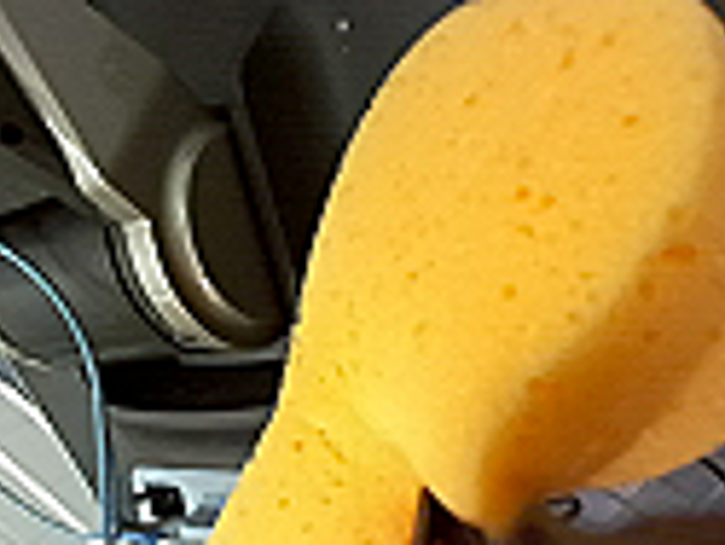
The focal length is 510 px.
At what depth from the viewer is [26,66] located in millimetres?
194

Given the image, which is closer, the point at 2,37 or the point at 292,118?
the point at 2,37

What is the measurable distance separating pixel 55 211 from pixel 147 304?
0.209 ft

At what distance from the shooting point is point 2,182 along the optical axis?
0.219 metres

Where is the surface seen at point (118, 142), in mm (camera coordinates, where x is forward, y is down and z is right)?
(215, -55, -102)

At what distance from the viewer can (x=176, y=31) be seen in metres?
0.328

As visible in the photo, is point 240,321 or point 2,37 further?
point 240,321

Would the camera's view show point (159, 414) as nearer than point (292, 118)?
No

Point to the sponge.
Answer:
(571, 252)

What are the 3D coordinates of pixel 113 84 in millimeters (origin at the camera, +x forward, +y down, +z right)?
(215, -79, -105)

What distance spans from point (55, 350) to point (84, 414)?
14.0 centimetres

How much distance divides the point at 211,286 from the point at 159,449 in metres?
0.194

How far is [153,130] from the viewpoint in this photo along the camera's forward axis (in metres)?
0.227

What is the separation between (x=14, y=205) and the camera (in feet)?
0.758

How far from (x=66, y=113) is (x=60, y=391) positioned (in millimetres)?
290

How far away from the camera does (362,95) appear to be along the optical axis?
257 millimetres

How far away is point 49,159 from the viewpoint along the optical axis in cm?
21.1

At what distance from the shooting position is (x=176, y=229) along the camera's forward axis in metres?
0.226
